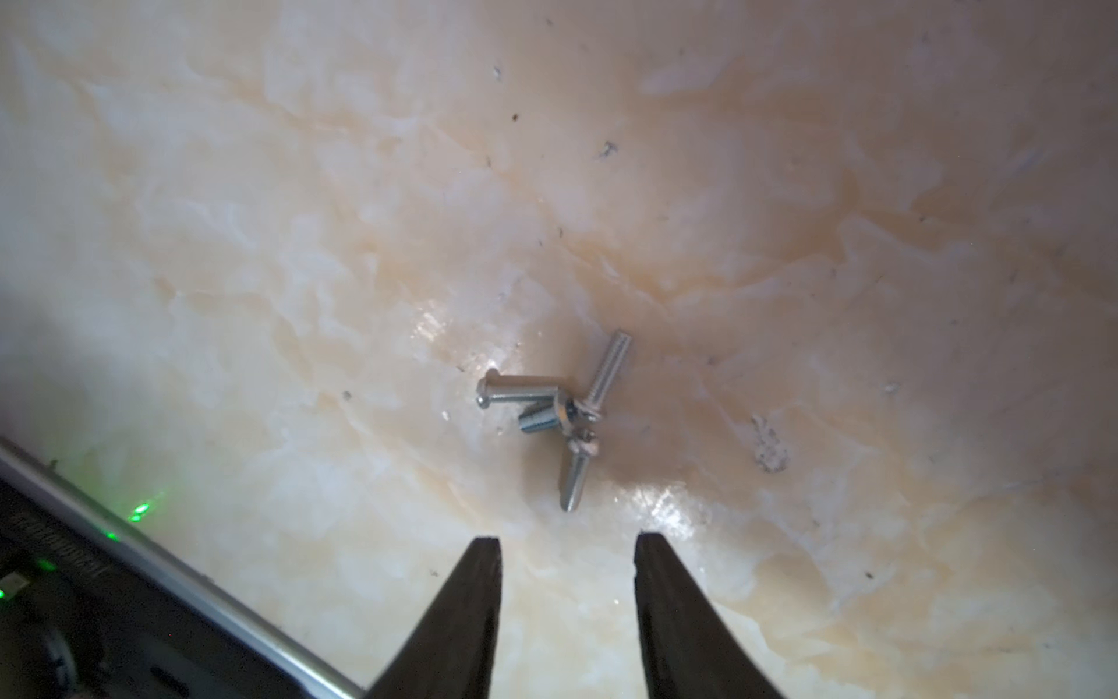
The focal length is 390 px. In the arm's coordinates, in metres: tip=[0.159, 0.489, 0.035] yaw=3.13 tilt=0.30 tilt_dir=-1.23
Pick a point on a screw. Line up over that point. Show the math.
Screw: at (584, 440)
Where the gripper would land: (571, 511)
Offset right in the picture ≈ 0.004 m
Offset up in the picture ≈ 0.022 m
Picture right, in the arm's axes = (cos(yaw), sin(yaw)) = (cos(3.13), sin(3.13)) = (-1.000, 0.012)
Picture up, in the arm's axes = (-sin(yaw), cos(yaw)) = (-0.012, -1.000)
Move = offset right * picture right + offset up * picture up = 0.004 * (-1.000, 0.012) + 0.022 * (-0.012, -1.000) = (-0.004, -0.022) m
Goal = tip + move = (0.159, 0.489) + (-0.004, -0.022) = (0.155, 0.467) m
Distance to move = sqrt((-0.004)^2 + (-0.022)^2) = 0.022 m
Lined up already (within 0.02 m)? 0.022 >= 0.02, so no
